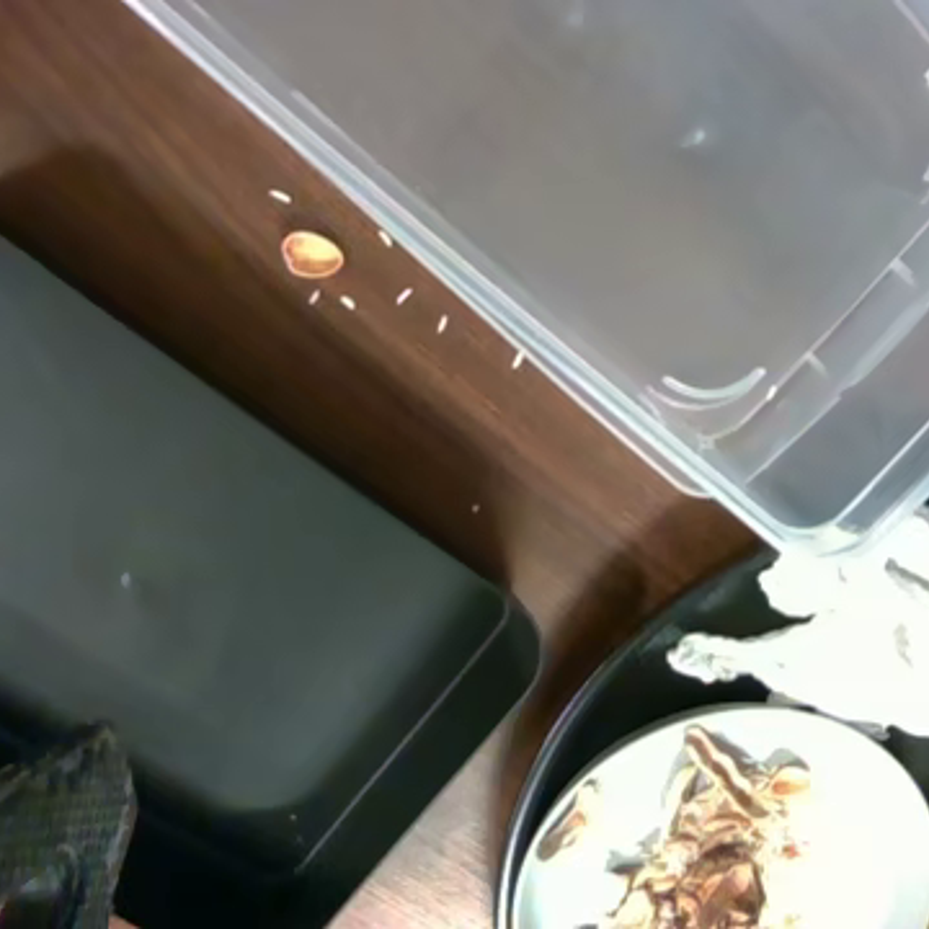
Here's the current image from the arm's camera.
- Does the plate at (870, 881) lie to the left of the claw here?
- no
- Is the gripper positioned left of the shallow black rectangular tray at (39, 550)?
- no
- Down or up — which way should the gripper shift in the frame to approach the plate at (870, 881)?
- down
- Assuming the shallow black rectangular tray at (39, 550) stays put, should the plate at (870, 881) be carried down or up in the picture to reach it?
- up
